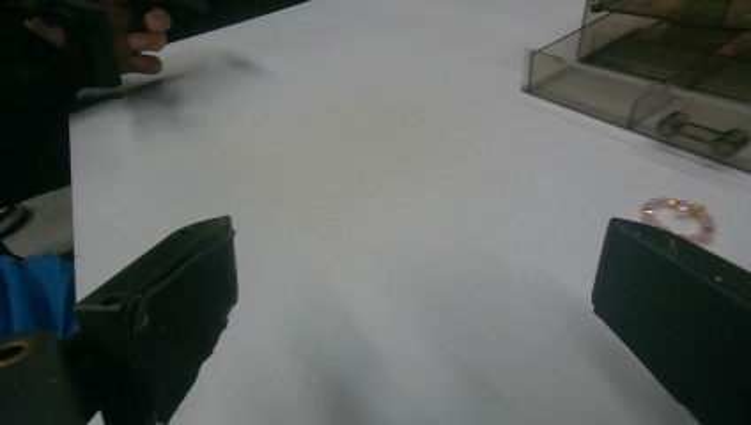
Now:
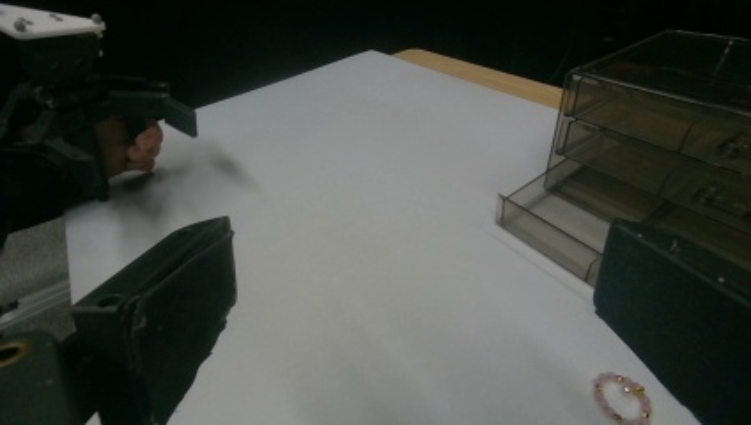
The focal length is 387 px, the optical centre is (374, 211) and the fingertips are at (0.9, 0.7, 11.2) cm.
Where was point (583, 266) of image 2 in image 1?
[624, 116]
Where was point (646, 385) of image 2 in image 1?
[708, 206]
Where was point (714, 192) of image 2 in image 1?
out of view
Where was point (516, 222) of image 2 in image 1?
[545, 87]
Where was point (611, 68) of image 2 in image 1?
out of view
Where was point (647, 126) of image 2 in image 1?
out of view
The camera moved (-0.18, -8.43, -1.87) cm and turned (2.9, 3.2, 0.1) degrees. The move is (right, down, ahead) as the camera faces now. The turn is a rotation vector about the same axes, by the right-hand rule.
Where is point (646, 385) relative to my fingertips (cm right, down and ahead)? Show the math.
Same point in image 1: (708, 206)
Lens distortion: small
Without the rotation = (708, 206) rotated by (-2.9, -3.2, -0.1) degrees = (672, 225)
Parallax in y = 225 - 385 = -160 px
Pixels from centre = 225 - 211 = 14 px
Depth = (focal length * move down - pixels from centre * move ahead) / parallax = (387 * (-8.43) - 14 * (-1.87)) / (-160) = (-3262.41 - (-26.18)) / (-160) = -3236.23 / (-160) = 20.2 cm
Right of the camera ≈ 14.4 cm
Down from the camera ≈ 9.2 cm
From the fingertips = (right, down, depth) - fingertips = (14.4, 9.2, 20.2) - (0.9, 0.7, 11.2) = (13.5, 8.5, 9.0) cm
Is that point where the fingertips would close? no
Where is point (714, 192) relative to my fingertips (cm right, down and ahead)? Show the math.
Same point in image 1: out of view, so can't triangulate
Estimated depth ≈ 22.7 cm
Right of the camera ≈ 20.2 cm
Down from the camera ≈ -1.2 cm
From the fingertips = (right, down, depth) - fingertips = (20.2, -1.2, 22.7) - (0.9, 0.7, 11.2) = (19.3, -1.9, 11.5) cm
Is that point where the fingertips would close? no
